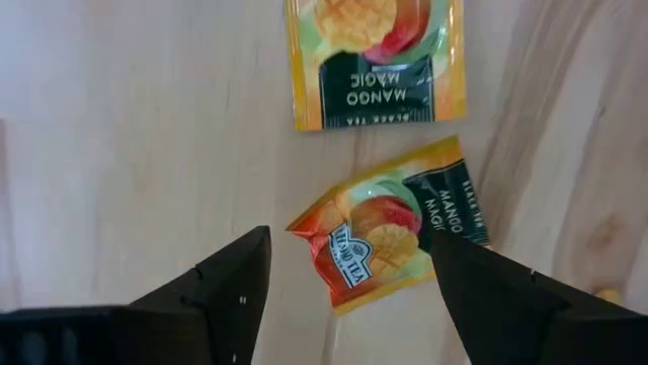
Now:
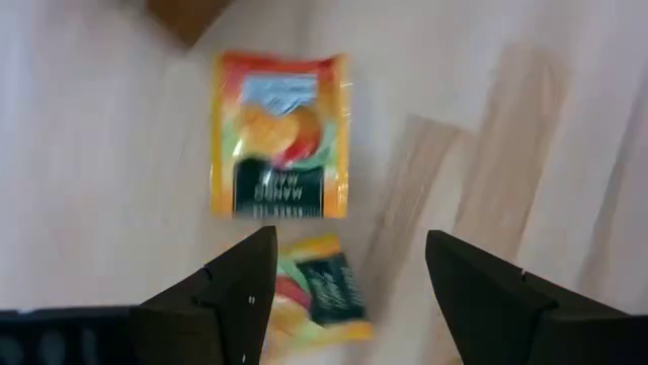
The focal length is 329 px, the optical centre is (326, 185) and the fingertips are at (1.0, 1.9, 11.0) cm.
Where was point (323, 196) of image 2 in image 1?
[433, 94]
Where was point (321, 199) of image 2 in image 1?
[431, 98]
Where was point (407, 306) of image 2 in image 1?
[532, 225]
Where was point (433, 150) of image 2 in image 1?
[569, 26]
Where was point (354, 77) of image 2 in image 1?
out of view
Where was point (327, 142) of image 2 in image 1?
[435, 24]
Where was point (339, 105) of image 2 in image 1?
out of view
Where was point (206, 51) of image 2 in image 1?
out of view
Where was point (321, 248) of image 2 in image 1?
[434, 158]
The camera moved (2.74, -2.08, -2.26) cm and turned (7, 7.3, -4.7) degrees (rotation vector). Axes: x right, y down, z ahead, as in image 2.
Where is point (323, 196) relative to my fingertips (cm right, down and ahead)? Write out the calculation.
Match in image 1: (433, 94)
Lens distortion: small
With the camera's turn undone = (433, 94) rotated by (-7, -7.3, 4.7) degrees = (391, 145)
Parallax in x = 391 − 323 = 68 px
Pixels from centre = 391 − 326 = 65 px
Depth = (focal length × move right − pixels from centre × move ahead) ÷ parallax = (329 × 2.74 − 65 × (-2.26)) ÷ 68 = (901.46 − (-146.9)) ÷ 68 = 1048.36 ÷ 68 = 15.4 cm
Right of the camera = (x − centre x) × depth ÷ focal length = (323 − 326) × 15.4 ÷ 329 = -0.1 cm
Down from the camera = (y − centre y) × depth ÷ focal length = (196 − 185) × 15.4 ÷ 329 = 0.5 cm
From the fingertips = (right, down, depth) − fingertips = (-0.1, 0.5, 15.4) − (1.0, 1.9, 11.0) = (-1.1, -1.4, 4.4) cm
If I closed now, would that point be between the fingertips? no
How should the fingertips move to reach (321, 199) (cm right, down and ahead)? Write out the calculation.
Match in image 1: (431, 98)
Lens distortion: small
With the camera's turn undone = (431, 98) rotated by (-7, -7.3, 4.7) degrees = (389, 149)
Parallax in x = 389 − 321 = 68 px
Pixels from centre = 389 − 326 = 63 px
Depth = (focal length × move right − pixels from centre × move ahead) ÷ parallax = (329 × 2.74 − 63 × (-2.26)) ÷ 68 = (901.46 − (-142.38)) ÷ 68 = 1043.84 ÷ 68 = 15.4 cm
Right of the camera = (x − centre x) × depth ÷ focal length = (321 − 326) × 15.4 ÷ 329 = -0.2 cm
Down from the camera = (y − centre y) × depth ÷ focal length = (199 − 185) × 15.4 ÷ 329 = 0.7 cm
From the fingertips = (right, down, depth) − fingertips = (-0.2, 0.7, 15.4) − (1.0, 1.9, 11.0) = (-1.2, -1.2, 4.4) cm
If I closed now, would that point be between the fingertips? no
